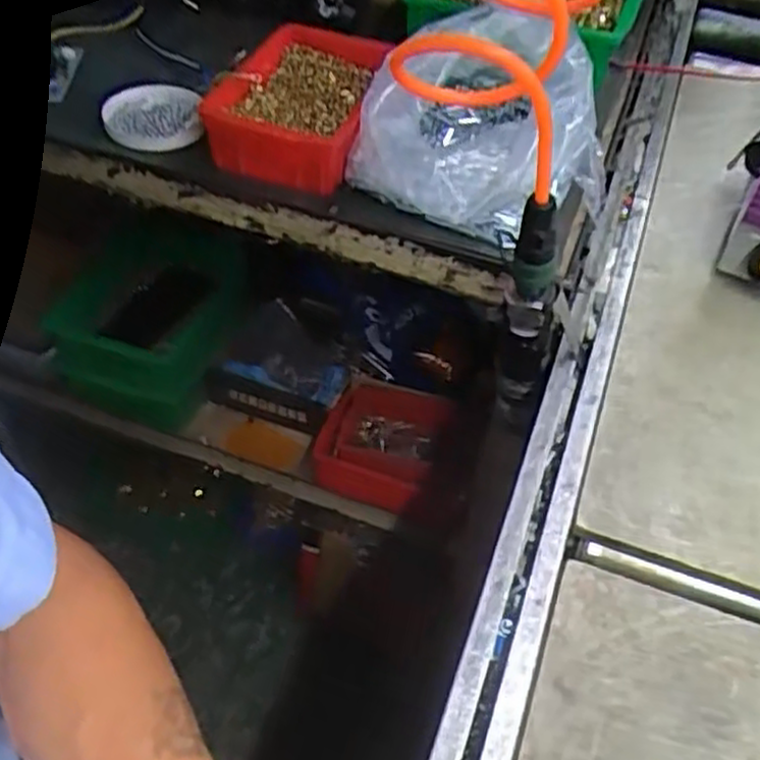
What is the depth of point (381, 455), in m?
0.906
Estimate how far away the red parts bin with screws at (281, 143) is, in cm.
72.4
